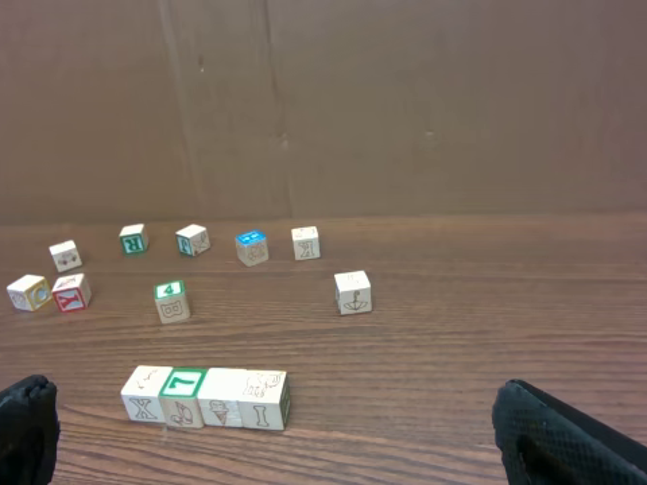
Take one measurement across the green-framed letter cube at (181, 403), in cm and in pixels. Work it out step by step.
Physical size ≈ 4.1 cm
Edges: (180, 425), (184, 368)
Apparent size = √((184 - 180)² + (425 - 368)²) = 57 px
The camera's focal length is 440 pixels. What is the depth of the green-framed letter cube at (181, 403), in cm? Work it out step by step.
Distance = focal length × physical size / apparent size = 440 × 4.1 / 57 = 31.6 cm
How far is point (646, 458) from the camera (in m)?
0.061
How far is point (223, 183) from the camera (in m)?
0.656
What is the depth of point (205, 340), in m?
0.410
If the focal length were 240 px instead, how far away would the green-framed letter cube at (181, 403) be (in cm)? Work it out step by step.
Distance = focal length × physical size / apparent size = 240 × 4.1 / 57 = 17.3 cm
